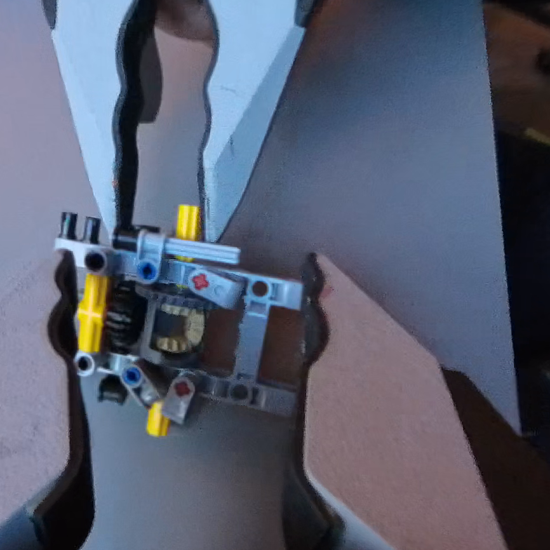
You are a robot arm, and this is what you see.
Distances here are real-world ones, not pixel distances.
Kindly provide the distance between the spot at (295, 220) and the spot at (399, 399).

Roughly 0.135 m in a straight line.

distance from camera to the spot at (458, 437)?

I'd estimate 0.083 m.

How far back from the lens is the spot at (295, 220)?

Depth: 0.216 m.

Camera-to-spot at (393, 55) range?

Roughly 0.275 m from the viewpoint.

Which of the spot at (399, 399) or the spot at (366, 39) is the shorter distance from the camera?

The spot at (399, 399) is nearer.

